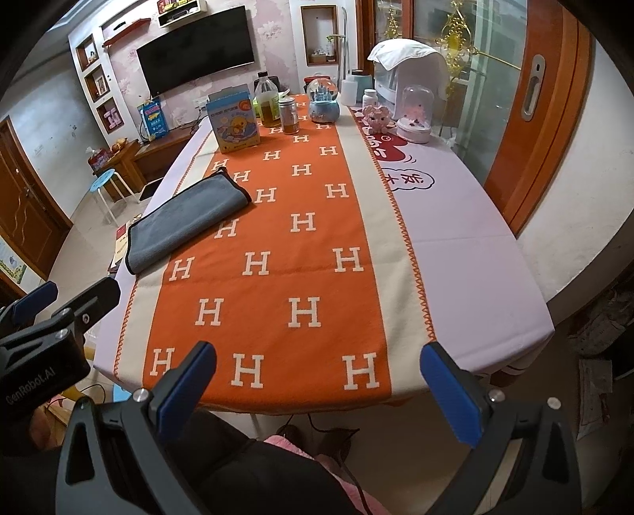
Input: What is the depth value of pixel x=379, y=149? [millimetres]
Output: 571 millimetres
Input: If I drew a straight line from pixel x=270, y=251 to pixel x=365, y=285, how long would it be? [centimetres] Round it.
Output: 17 centimetres
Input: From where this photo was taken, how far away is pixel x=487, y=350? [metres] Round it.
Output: 0.28 metres
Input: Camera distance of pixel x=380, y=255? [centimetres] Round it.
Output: 38 centimetres
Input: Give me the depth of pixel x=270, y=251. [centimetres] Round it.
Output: 40 centimetres
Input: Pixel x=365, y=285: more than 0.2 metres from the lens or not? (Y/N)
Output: Y
